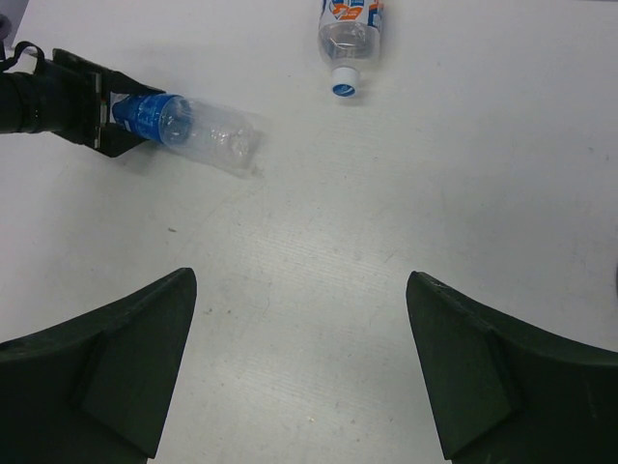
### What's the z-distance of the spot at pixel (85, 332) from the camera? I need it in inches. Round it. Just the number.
3

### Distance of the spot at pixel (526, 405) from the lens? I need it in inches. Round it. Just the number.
3

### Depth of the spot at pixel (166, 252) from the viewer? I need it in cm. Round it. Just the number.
47

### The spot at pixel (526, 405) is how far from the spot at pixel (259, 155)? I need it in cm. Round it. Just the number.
42

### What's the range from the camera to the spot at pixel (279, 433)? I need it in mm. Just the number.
395

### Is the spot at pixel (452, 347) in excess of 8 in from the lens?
No

